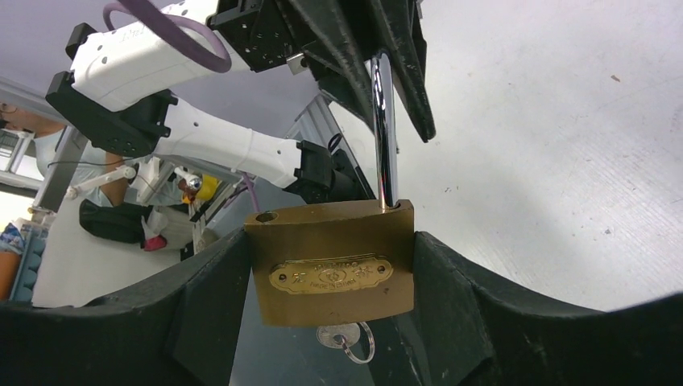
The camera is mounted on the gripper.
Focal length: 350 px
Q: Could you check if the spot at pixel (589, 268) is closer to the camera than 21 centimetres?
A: No
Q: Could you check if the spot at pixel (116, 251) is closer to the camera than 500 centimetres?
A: Yes
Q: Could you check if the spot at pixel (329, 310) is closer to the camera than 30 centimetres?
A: Yes
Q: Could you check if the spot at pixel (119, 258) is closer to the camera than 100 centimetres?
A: No
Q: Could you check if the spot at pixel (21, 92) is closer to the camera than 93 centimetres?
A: Yes
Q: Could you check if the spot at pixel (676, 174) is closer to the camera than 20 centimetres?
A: No
